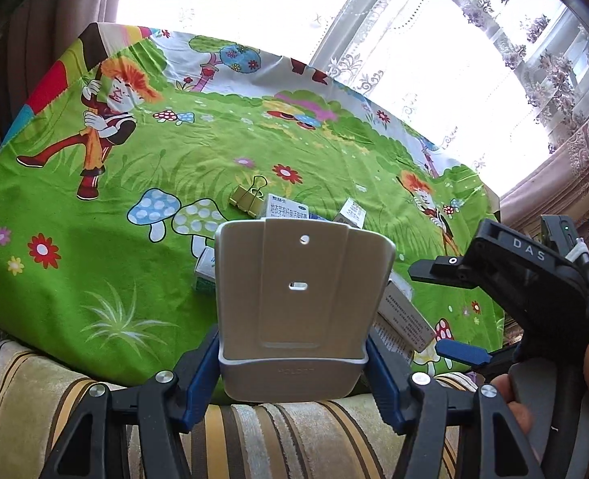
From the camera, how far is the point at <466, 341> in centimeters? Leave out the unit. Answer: 30.0
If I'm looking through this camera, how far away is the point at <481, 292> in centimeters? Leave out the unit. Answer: 39.3
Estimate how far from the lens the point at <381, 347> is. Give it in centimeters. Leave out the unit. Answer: 8.7
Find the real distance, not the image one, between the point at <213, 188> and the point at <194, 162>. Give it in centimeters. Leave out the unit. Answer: 4.9
